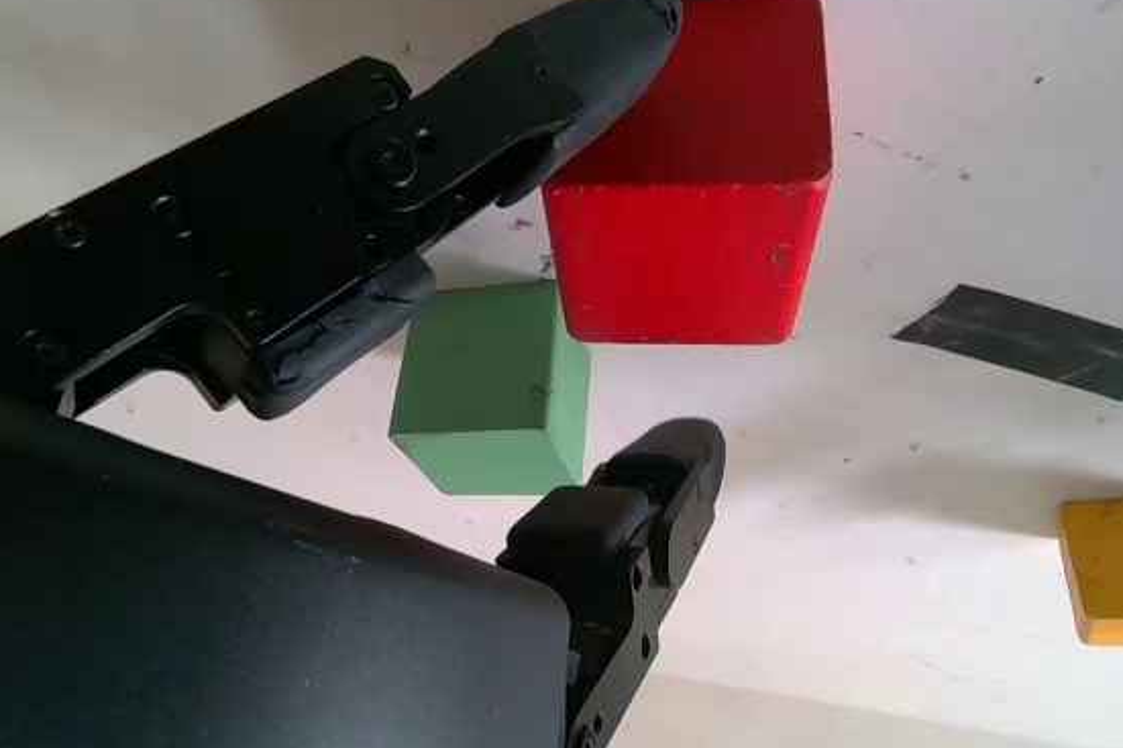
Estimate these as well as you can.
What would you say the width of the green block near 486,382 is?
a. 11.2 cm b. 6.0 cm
b
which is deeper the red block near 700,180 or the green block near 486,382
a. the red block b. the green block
b
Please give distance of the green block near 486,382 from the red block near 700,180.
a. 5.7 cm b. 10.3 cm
b
